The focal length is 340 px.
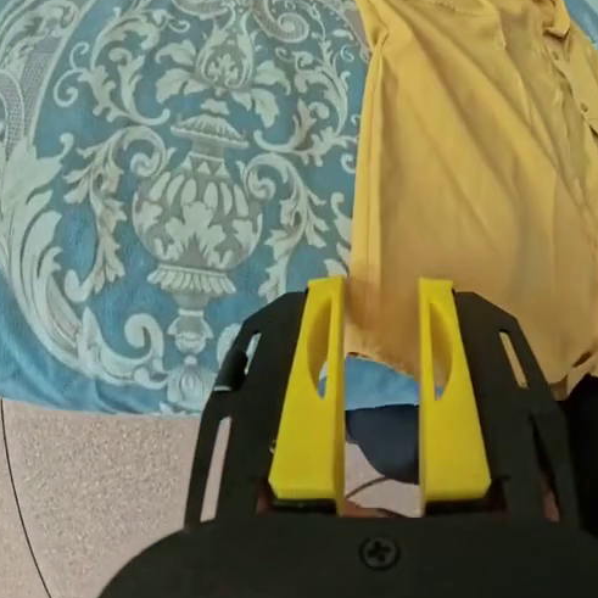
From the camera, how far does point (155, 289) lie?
0.179 m

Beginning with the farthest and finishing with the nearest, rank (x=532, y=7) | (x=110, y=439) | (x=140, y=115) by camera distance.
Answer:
(x=110, y=439)
(x=532, y=7)
(x=140, y=115)

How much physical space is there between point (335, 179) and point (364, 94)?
0.231 feet

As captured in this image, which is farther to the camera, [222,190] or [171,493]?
[171,493]

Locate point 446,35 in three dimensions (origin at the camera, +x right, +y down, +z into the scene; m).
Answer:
(0.133, -0.268, 0.260)

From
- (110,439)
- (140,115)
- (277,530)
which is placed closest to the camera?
(277,530)

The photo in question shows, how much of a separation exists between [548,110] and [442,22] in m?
0.185

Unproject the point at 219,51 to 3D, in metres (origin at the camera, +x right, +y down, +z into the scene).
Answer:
(-0.064, -0.170, 0.204)

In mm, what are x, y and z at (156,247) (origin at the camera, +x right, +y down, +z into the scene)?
(-79, -27, 181)

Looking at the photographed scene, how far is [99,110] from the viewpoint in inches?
6.92

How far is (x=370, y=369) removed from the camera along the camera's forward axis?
0.207m

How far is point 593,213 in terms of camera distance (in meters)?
0.325

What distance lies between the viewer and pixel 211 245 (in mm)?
191

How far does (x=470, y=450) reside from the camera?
6.2cm

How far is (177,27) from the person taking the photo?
0.195 metres

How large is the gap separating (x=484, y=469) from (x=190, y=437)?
75.6 cm

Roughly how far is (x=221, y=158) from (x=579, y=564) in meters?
0.230

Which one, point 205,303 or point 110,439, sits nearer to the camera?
point 205,303

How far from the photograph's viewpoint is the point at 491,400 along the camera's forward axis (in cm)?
7.1

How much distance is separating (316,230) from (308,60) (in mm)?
139

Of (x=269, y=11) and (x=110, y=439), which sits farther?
(x=110, y=439)

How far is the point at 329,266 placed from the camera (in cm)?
21.1

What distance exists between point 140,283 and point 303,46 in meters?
0.208
